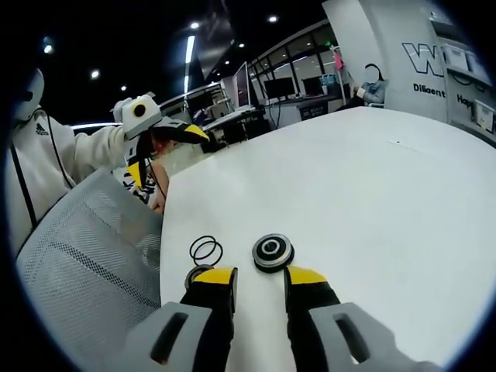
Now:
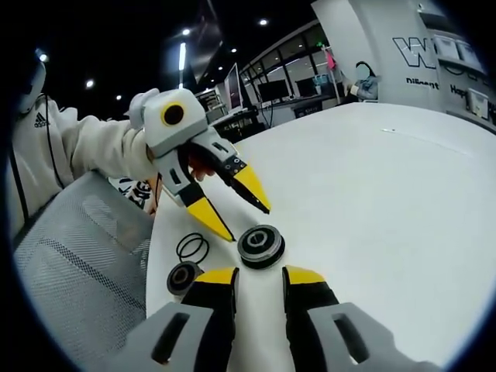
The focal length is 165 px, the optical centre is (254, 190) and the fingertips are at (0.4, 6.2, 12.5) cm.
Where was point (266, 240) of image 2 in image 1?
[278, 248]
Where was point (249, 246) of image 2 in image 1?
[263, 253]
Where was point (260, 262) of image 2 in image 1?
[273, 267]
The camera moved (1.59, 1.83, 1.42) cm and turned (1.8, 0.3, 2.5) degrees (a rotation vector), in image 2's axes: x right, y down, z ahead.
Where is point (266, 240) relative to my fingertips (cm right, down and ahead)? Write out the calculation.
In image 1: (278, 248)
Lens distortion: too large to triangulate
Depth ~ 14.0 cm
Right of the camera ~ 1.0 cm
Down from the camera ~ 4.4 cm
From the fingertips = (right, down, depth) - fingertips = (1.0, 4.4, 14.0) - (0.4, 6.2, 12.5) = (0.6, -1.8, 1.5) cm
Would the fingertips close on that exact spot? maybe
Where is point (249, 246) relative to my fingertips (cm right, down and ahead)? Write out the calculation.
In image 1: (263, 253)
Lens distortion: too large to triangulate
Depth ~ 14.2 cm
Right of the camera ~ -0.5 cm
Down from the camera ~ 5.0 cm
From the fingertips = (right, down, depth) - fingertips = (-0.5, 5.0, 14.2) - (0.4, 6.2, 12.5) = (-0.9, -1.2, 1.7) cm
Would the fingertips close on that exact spot? no
